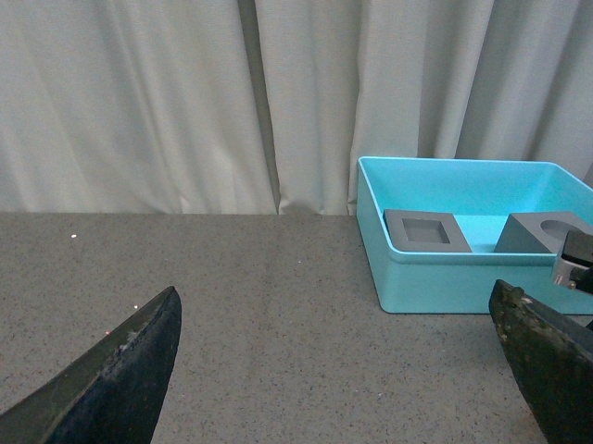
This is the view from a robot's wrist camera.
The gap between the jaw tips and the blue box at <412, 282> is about 33.1 centimetres.
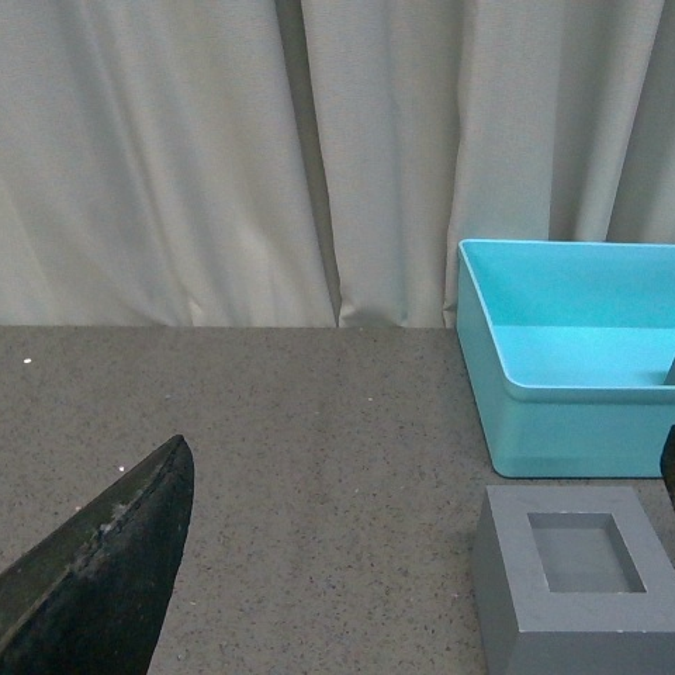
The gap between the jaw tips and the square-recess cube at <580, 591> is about 24.4 centimetres.
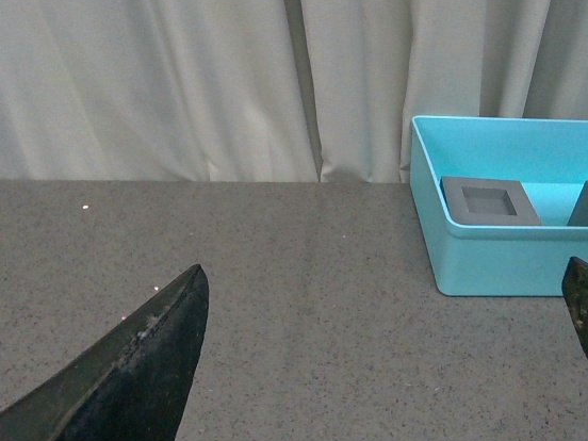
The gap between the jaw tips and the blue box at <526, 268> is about 36.4 centimetres.
